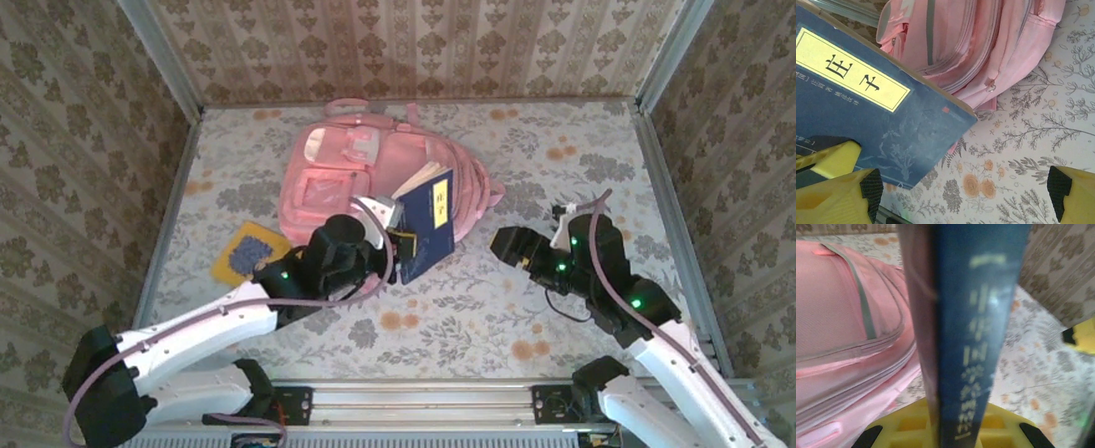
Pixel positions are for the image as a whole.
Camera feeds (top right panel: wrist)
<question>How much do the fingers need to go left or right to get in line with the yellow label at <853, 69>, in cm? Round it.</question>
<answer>Should be 9cm to the left.</answer>
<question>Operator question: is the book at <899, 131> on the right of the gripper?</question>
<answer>No</answer>
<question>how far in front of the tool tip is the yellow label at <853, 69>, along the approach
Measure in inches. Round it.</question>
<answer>4in in the pointing direction.</answer>
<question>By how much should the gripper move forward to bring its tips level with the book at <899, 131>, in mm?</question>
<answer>Around 104mm to go.</answer>
